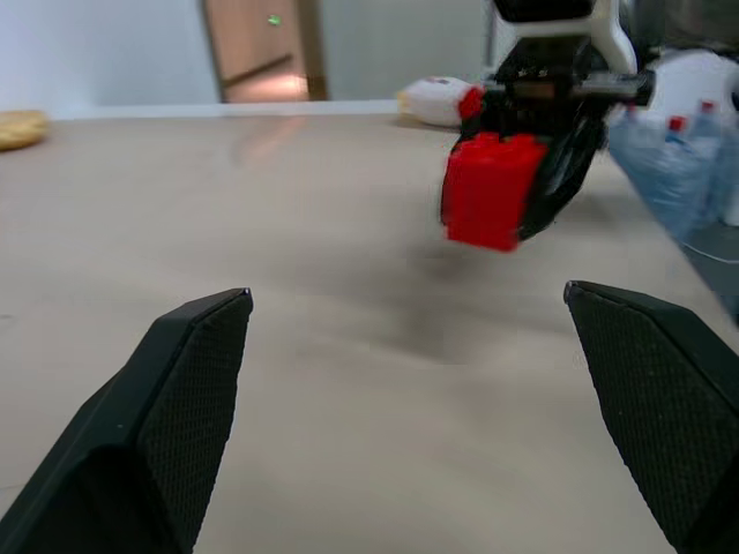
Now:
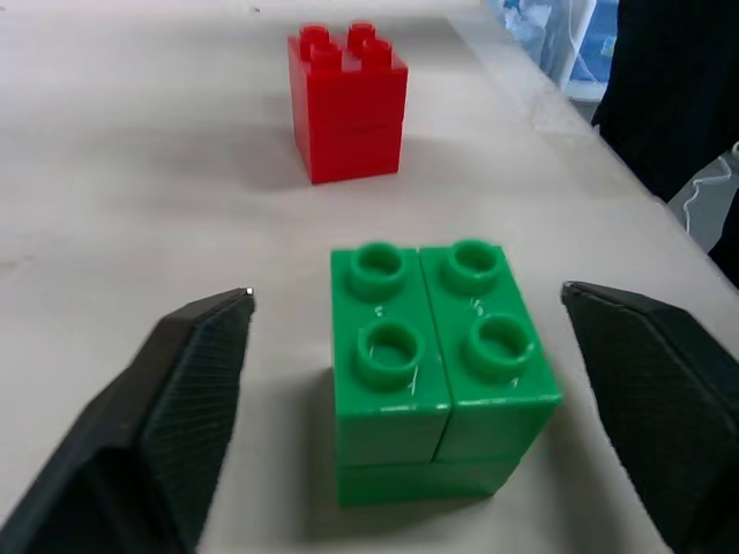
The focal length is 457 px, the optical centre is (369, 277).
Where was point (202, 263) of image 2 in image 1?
[418, 365]
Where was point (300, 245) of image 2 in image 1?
[478, 361]
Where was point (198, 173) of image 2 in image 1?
[412, 307]
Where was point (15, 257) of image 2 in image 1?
[315, 349]
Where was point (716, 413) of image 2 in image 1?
on the gripper
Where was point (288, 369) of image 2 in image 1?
[470, 435]
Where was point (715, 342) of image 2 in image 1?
on the gripper
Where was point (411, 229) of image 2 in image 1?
[553, 359]
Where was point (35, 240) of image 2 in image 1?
[324, 340]
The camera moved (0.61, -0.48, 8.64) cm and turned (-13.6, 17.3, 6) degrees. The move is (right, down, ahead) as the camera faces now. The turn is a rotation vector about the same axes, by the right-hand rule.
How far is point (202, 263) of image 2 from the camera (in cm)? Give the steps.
Same point in image 1: (418, 365)
Lens distortion: small
Corrected for the turn = (418, 365) rotated by (13.6, -17.3, -6) degrees = (282, 257)
Disparity in x = 282 - 202 = 80 px
Pixels from centre = 282 - 369 = -87 px
Depth = (focal length * move right - pixels from centre * move ahead) / disparity = (457 * 0.61 - (-87) * 8.64) / 80 = (278.77 - (-751.68)) / 80 = 1030.45 / 80 = 12.9 cm
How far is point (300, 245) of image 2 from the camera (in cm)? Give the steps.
Same point in image 1: (478, 361)
Lens distortion: small
Corrected for the turn = (478, 361) rotated by (13.6, -17.3, -6) degrees = (339, 246)
Disparity in x = 339 - 300 = 39 px
Pixels from centre = 339 - 369 = -30 px
Depth = (focal length * move right - pixels from centre * move ahead) / disparity = (457 * 0.61 - (-30) * 8.64) / 39 = (278.77 - (-259.2)) / 39 = 537.97 / 39 = 13.8 cm
